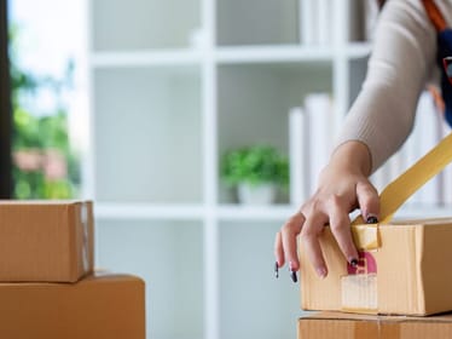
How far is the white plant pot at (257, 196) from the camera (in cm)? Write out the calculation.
Edge pixels: (237, 194), (277, 194)
Physical size ≈ 9.9 cm
Size in the image = 277 - 237 = 40 px
Focal length ≈ 1650 px
Depth = focal length × physical size / size in the image = 1650 × 9.9 / 40 = 408.4 cm
